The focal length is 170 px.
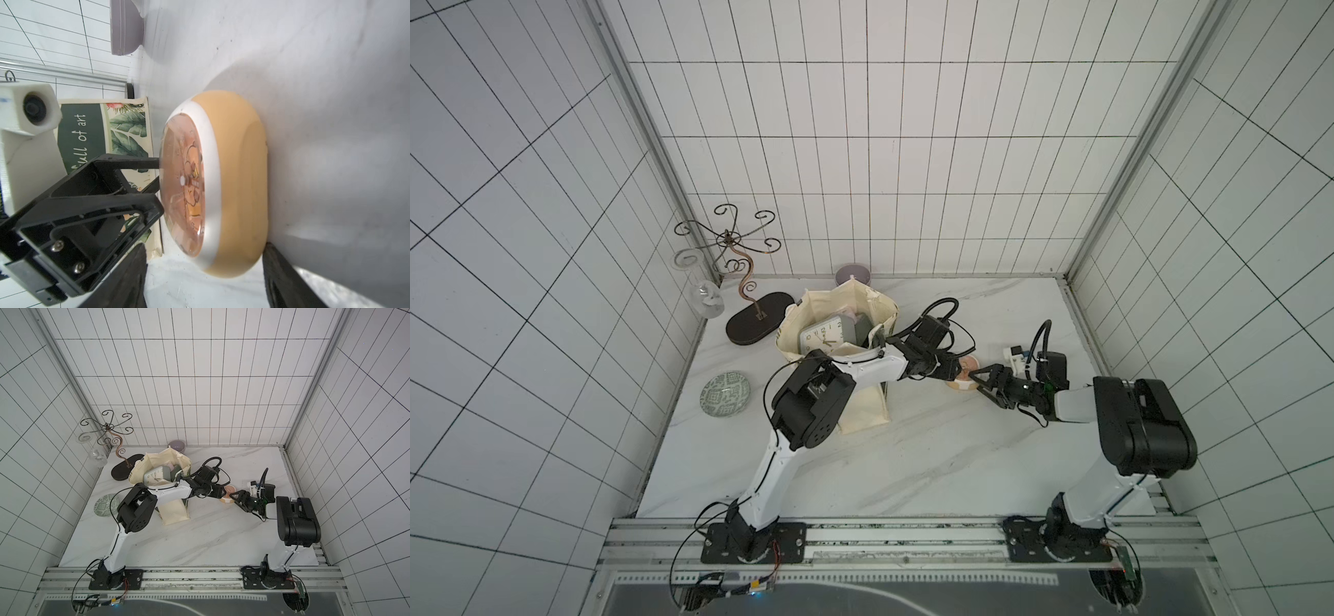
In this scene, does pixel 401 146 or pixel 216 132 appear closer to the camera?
pixel 401 146

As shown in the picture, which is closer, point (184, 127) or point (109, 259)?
point (184, 127)

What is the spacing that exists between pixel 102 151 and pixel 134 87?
0.318 meters

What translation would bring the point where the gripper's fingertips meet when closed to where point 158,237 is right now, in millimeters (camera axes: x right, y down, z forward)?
(-83, 85, 206)

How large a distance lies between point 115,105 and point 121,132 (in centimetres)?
6.0

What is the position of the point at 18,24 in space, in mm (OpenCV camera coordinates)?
(-523, -340, 482)

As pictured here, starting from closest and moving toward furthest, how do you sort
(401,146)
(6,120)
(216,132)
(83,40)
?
(401,146) < (216,132) < (6,120) < (83,40)

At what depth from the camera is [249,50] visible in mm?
100

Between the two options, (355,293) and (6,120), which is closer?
(355,293)

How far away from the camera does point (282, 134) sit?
3.42 inches

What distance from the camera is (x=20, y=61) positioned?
63.9 centimetres

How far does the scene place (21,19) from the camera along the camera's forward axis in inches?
18.43

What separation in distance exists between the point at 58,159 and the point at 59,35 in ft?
1.948

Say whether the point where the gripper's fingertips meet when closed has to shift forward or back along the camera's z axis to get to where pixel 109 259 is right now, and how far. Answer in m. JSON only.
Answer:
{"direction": "forward", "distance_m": 0.030}

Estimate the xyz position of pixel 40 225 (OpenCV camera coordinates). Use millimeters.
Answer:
(-102, 41, 107)

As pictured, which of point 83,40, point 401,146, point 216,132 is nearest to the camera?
point 401,146

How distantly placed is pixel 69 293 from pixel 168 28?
27.5cm

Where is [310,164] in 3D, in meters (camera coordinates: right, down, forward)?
(0.046, 0.004, 0.076)

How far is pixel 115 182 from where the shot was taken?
181mm

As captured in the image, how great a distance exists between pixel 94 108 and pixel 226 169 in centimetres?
33.9

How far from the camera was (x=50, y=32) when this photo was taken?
1.684 ft

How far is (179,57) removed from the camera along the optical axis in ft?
0.649

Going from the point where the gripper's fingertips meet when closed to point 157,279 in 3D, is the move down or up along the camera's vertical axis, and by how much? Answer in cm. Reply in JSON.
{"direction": "down", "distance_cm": 17.9}

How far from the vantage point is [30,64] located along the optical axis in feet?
2.147

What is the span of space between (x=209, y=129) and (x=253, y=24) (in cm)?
6.4

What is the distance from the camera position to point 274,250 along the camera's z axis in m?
0.085

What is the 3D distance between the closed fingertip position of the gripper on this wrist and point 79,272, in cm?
9.3
